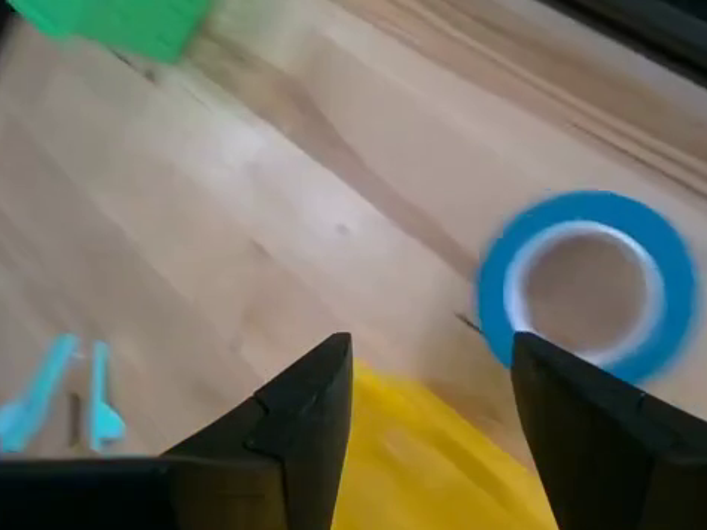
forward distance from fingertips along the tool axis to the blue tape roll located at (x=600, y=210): 0.048m
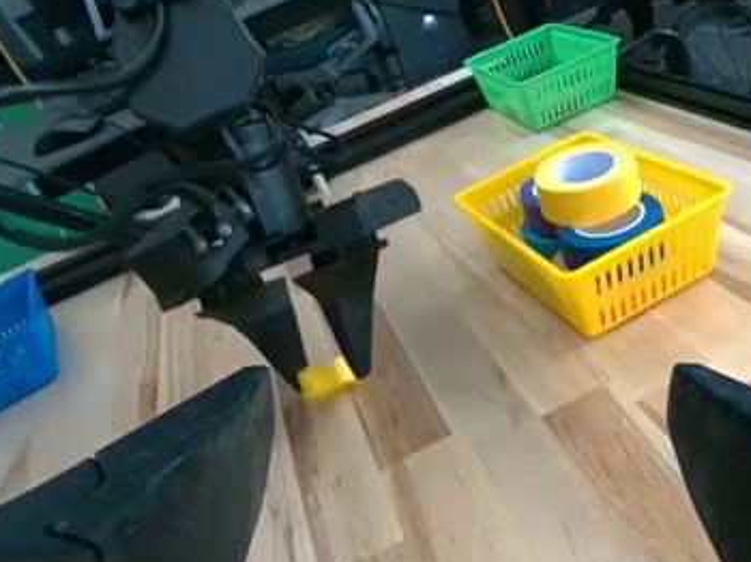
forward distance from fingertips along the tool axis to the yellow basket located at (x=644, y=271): 0.265m
